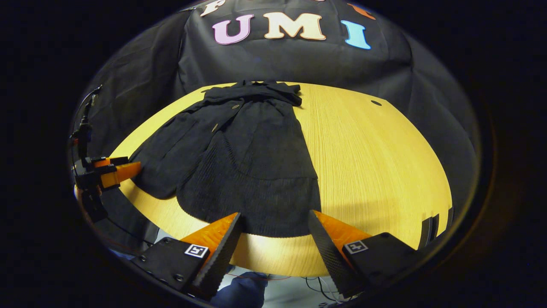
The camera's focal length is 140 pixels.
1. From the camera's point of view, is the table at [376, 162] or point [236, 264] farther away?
table at [376, 162]
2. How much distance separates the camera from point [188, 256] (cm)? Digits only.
5.6
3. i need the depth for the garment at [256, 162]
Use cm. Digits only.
19.6
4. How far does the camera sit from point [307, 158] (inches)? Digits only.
7.7
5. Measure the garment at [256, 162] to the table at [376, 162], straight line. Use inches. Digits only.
7.8
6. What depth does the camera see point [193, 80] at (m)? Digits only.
0.719
